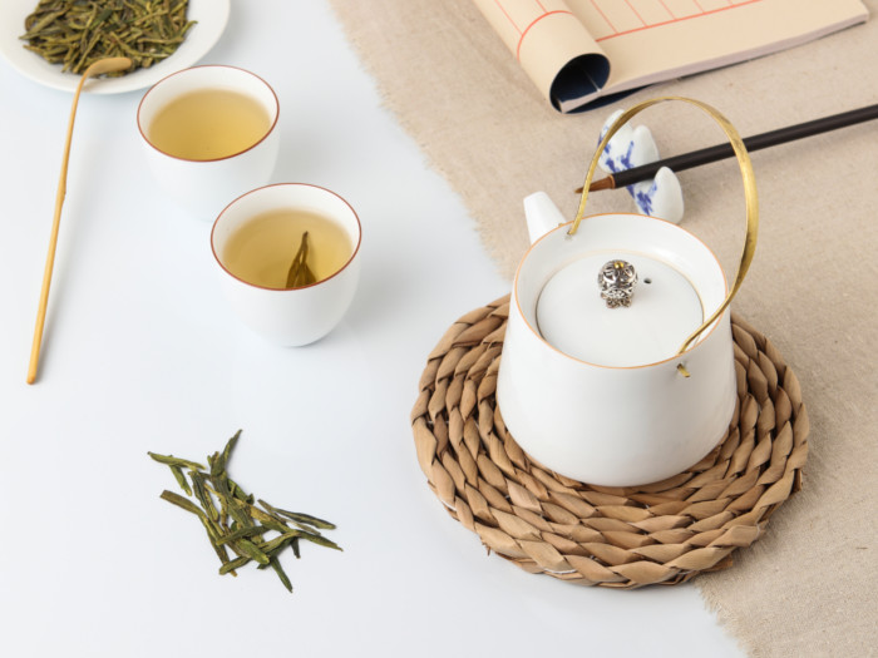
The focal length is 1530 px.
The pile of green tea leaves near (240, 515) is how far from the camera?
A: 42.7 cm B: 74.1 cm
B
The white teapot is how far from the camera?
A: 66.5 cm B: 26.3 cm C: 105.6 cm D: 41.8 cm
A
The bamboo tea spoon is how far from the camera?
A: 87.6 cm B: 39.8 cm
A
